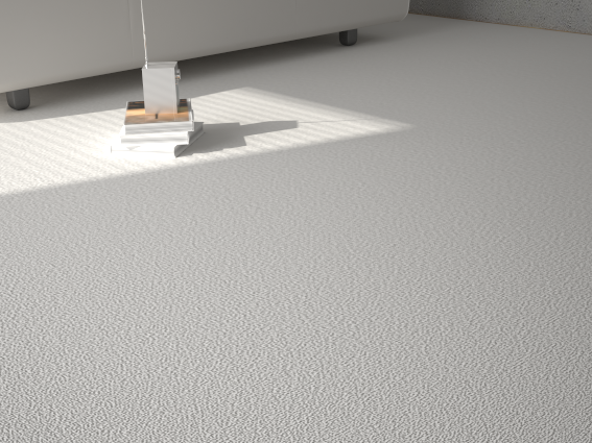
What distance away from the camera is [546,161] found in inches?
94.8

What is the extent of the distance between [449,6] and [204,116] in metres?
2.21

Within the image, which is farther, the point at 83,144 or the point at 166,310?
the point at 83,144

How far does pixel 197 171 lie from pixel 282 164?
0.22 metres

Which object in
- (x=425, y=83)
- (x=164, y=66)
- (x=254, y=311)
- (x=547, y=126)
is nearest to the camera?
(x=254, y=311)

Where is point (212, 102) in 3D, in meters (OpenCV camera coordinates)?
(-0.28, -0.40, 3.10)

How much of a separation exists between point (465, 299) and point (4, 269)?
0.89 m

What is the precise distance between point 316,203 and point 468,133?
2.37 ft

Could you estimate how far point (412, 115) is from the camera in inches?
113

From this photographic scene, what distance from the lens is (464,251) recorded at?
1.86 metres

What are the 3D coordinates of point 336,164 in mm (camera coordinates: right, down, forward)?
(106, -151, 2421)

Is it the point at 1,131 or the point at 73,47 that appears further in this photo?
the point at 73,47

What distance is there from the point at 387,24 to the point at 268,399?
347 centimetres

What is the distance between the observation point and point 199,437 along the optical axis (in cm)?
127

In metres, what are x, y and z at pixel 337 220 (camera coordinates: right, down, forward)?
(0.09, 0.00, 2.03)

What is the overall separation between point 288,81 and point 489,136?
97 cm

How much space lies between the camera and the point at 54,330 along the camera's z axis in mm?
1569

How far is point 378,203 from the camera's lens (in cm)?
213

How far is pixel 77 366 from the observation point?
57.3 inches

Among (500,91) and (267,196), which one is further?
(500,91)

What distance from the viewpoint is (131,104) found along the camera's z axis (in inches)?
106

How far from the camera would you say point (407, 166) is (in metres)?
2.39

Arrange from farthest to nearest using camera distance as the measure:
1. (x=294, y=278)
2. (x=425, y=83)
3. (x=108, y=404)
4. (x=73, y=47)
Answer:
(x=425, y=83)
(x=73, y=47)
(x=294, y=278)
(x=108, y=404)
